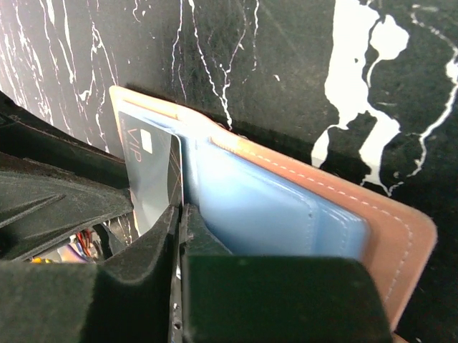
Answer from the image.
[request] How far do I need to slide sideways to line up with the thin credit card seen at (152, 146) (cm)? Reply in plain English.
[reply] 1.3 cm left to line up with the thin credit card seen at (152, 146).
[request] My fingers vs the card holder seen at (403, 236): how far apart, left to right (cm)? Tell me briefly.
[reply] About 5.7 cm right, I think.
[request] What is the depth gap between the gripper fingertips and the thin credit card seen at (152, 146), along the approach direction only (cm)? Answer in a sentence.
[reply] It's 2.7 cm.
